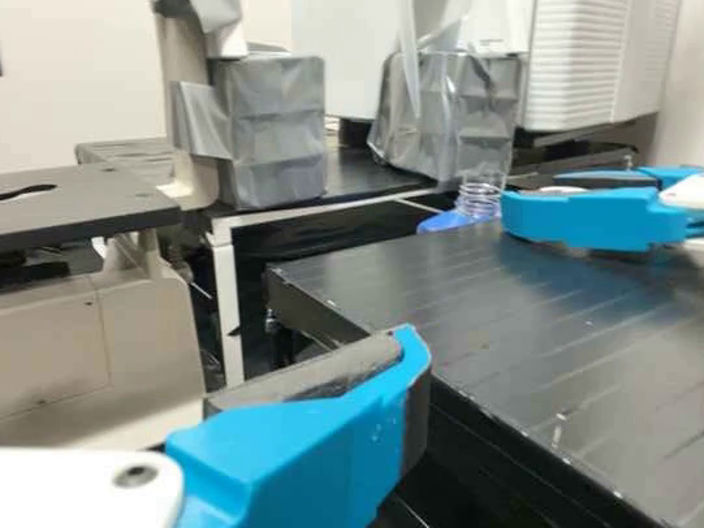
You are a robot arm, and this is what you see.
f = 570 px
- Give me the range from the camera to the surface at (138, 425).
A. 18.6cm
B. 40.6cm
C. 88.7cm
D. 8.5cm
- B
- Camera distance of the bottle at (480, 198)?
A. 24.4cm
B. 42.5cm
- B
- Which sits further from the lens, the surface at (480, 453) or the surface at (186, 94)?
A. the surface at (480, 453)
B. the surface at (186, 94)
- B
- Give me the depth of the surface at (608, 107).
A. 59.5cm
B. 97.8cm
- A
